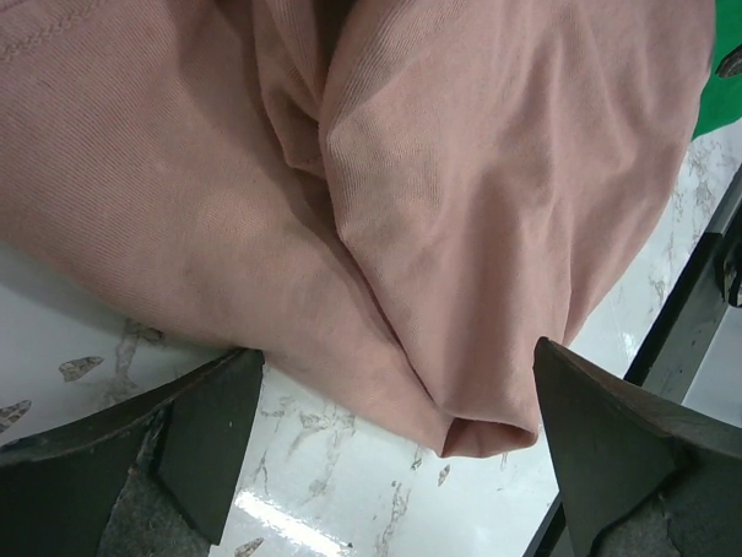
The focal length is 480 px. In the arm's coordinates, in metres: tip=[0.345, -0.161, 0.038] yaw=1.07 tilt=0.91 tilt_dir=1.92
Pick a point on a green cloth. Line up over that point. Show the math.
Green cloth: at (729, 97)
Where the gripper would land: (347, 332)
Gap right in the picture ≈ 0.284 m
Gap up in the picture ≈ 0.101 m
Picture right, in the arm's axes = (cos(yaw), sin(yaw)) = (cos(1.07), sin(1.07)) = (0.480, 0.877)
Picture up, in the arm's axes = (-sin(yaw), cos(yaw)) = (-0.877, 0.480)
Move = gap right · picture right + gap up · picture up = 0.284 · (0.480, 0.877) + 0.101 · (-0.877, 0.480) = (0.048, 0.298) m
New position = tip + move = (0.345, -0.161) + (0.048, 0.298) = (0.393, 0.137) m
Length of the move = √(0.048² + 0.298²) = 0.302 m
Lined up to begin with (within 0.02 m)? 0.302 ≥ 0.02, so no
